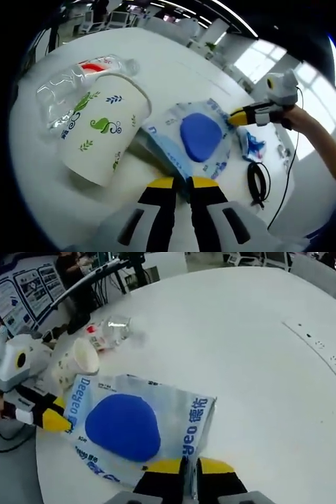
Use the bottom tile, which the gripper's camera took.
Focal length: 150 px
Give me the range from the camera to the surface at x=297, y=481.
7.8 centimetres.
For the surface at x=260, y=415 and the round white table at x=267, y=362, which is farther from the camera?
The round white table at x=267, y=362.
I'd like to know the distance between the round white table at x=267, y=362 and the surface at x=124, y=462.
22.1 centimetres.
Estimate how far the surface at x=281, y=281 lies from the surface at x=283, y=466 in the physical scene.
62.5 centimetres.
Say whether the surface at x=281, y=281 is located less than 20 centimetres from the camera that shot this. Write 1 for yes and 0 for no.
0
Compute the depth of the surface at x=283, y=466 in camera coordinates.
9.5 centimetres.
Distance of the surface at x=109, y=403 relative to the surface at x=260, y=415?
18.4 centimetres.
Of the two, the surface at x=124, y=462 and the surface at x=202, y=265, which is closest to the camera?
The surface at x=124, y=462.
